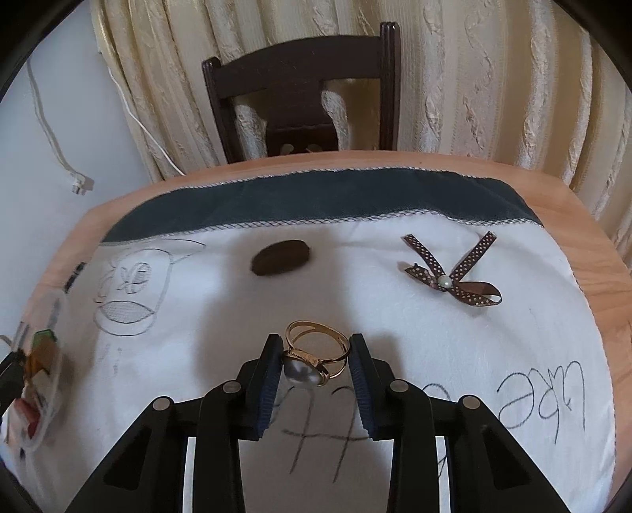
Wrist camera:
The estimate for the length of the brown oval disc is 0.046 metres.
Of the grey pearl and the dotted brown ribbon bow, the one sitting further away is the dotted brown ribbon bow.
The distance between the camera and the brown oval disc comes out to 0.175 metres.
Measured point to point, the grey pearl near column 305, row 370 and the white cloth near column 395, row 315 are 0.071 metres apart.
